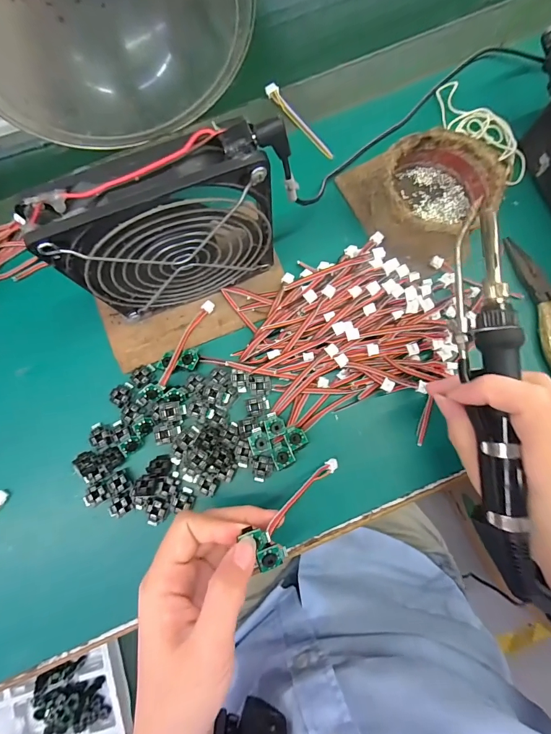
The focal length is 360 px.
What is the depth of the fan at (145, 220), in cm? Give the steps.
Edges: (26, 250), (270, 171)
Real span ≈ 15.7 cm
Span in the image = √((270 - 26)² + (250 - 171)²) = 256 px
Distance from the camera = focal length · real span / span in the image = 360 · 15.7 / 256 = 22.1 cm
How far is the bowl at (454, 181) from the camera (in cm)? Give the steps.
Edges: (388, 181), (506, 181)
Real span ≈ 8.8 cm
Span in the image = 506 - 388 = 118 px
Distance from the camera = focal length · real span / span in the image = 360 · 8.8 / 118 = 26.8 cm
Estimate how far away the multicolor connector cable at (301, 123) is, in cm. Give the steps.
Edges: (267, 85), (327, 158)
Real span ≈ 8.1 cm
Span in the image = √((327 - 267)² + (158 - 85)²) = 94 px
Distance from the camera = focal length · real span / span in the image = 360 · 8.1 / 94 = 31.0 cm
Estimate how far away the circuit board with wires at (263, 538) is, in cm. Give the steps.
Edges: (239, 539), (336, 459)
Real span ≈ 8.0 cm
Span in the image = √((336 - 239)² + (539 - 459)²) = 126 px
Distance from the camera = focal length · real span / span in the image = 360 · 8.0 / 126 = 22.9 cm
